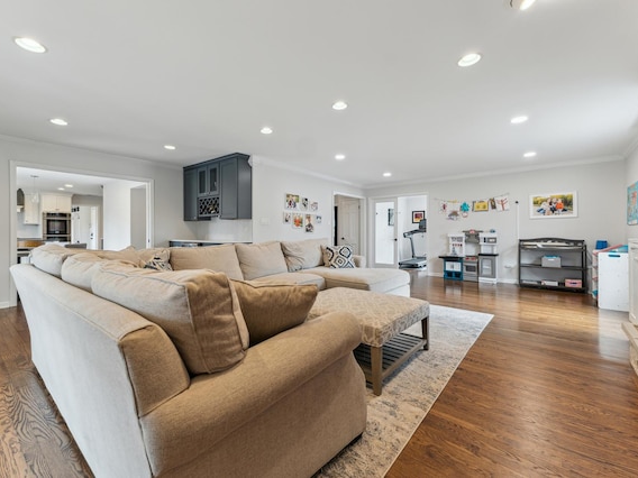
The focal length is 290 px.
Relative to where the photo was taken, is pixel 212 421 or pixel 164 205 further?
pixel 164 205

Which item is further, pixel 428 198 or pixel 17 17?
pixel 428 198

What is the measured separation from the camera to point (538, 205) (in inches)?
230

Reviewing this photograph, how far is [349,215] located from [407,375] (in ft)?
21.2

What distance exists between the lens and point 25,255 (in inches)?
183

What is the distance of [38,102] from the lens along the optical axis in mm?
2723

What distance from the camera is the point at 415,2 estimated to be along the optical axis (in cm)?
165

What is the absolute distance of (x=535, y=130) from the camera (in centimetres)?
381

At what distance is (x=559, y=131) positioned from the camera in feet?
12.7

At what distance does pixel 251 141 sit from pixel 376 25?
2.66m

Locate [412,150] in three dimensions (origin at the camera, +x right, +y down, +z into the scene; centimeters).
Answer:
(145, -138, 467)

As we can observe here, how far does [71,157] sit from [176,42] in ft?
11.8

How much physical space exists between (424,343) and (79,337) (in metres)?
2.40

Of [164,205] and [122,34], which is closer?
[122,34]

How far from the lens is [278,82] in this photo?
2.48 meters

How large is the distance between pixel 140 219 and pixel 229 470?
658 centimetres

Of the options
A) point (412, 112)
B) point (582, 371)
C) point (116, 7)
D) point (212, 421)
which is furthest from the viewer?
point (412, 112)

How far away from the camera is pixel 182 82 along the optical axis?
243cm

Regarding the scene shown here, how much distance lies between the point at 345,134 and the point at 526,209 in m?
4.35

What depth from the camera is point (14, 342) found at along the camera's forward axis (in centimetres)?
260

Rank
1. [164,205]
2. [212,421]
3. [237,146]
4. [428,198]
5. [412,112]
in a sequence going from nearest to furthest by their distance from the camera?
[212,421], [412,112], [237,146], [164,205], [428,198]

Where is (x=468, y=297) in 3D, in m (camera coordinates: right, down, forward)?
(2.32, 0.92, 4.70)

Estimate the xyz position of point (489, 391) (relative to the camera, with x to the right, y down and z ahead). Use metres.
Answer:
(1.11, 1.00, 1.98)
